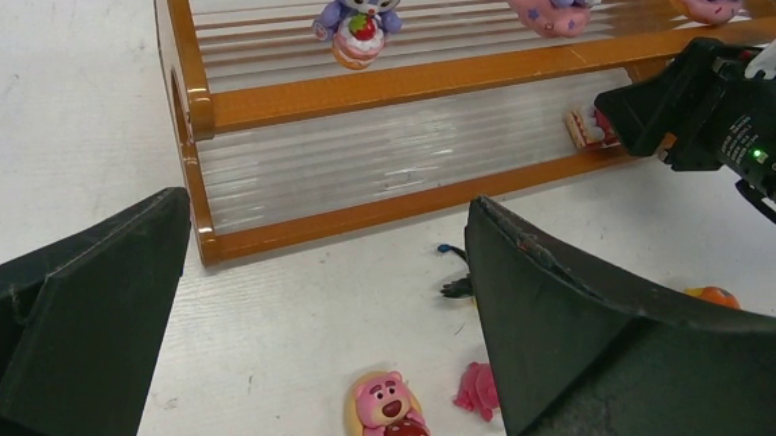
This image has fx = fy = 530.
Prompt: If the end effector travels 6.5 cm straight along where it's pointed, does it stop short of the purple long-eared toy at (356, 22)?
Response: Yep

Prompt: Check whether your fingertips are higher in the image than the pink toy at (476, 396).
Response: Yep.

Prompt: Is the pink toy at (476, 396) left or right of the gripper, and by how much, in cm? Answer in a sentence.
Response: The left-right offset of the pink toy at (476, 396) with respect to the end effector is 10.1 cm to the right.

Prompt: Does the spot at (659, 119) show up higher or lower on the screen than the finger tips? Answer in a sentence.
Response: In the picture, the spot at (659, 119) appears higher than the finger tips.

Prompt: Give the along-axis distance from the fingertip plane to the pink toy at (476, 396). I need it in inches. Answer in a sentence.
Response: Projected onto the approach axis, the distance from the fingertips to the pink toy at (476, 396) comes to 0.8 in.

